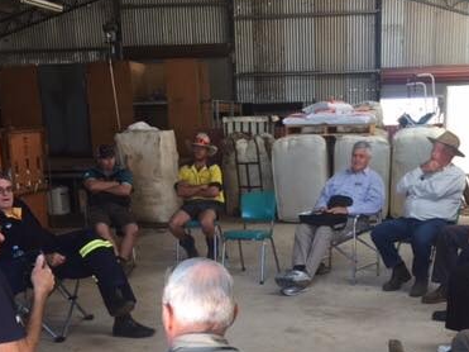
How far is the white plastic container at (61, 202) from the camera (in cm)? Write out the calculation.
Endpoints: (59, 185), (59, 215)
Actual span ≈ 38.4 cm
Span in the image = 215 − 185 = 30 px
Focal length ≈ 630 px
Depth = focal length × actual span / span in the image = 630 × 38.4 / 30 = 806.4 cm
